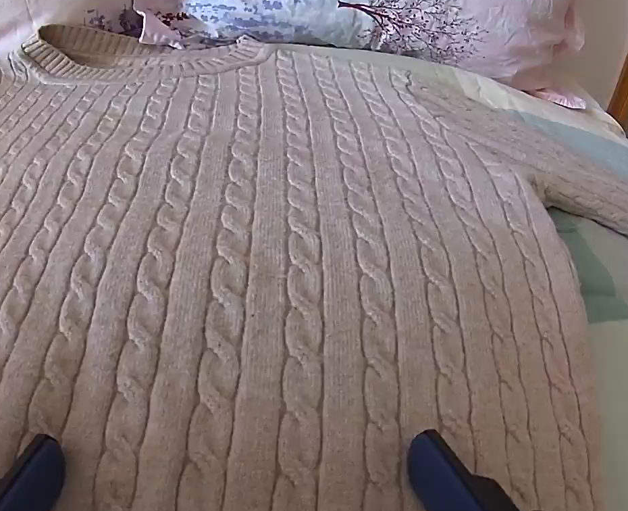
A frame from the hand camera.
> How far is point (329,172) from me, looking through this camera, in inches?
Point (329,172) sits about 8.0 inches away.
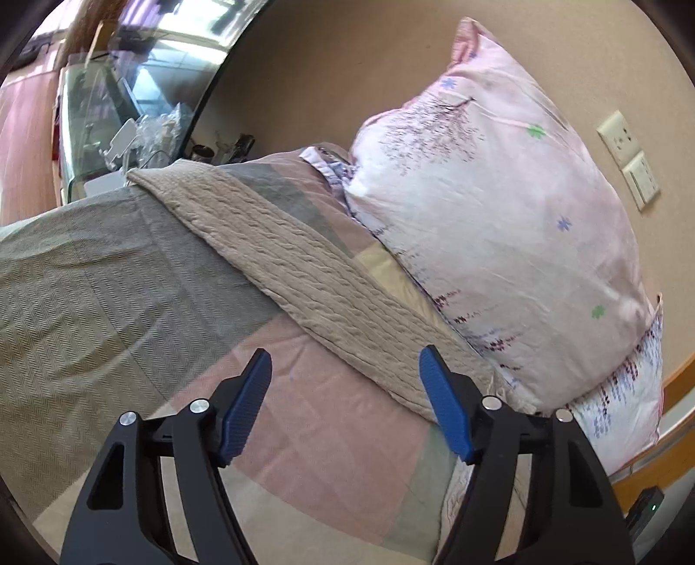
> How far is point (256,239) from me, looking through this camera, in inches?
Point (256,239) sits about 8.3 inches away.
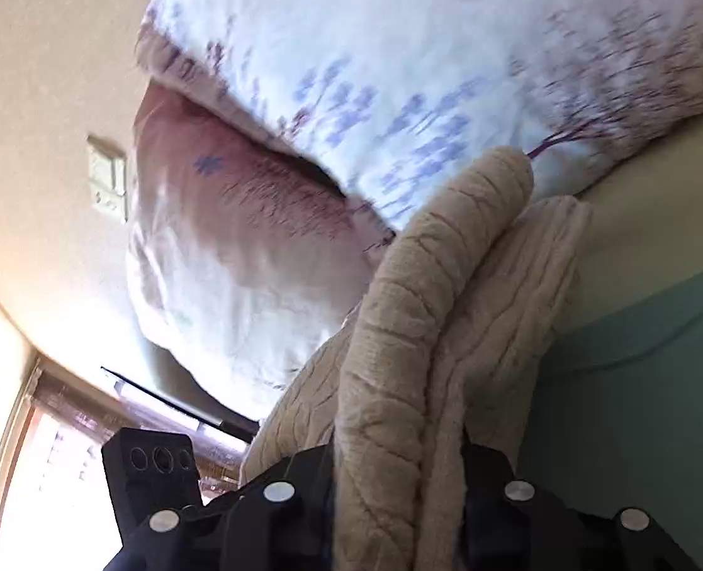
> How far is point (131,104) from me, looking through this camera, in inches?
Point (131,104) sits about 15.3 inches away.
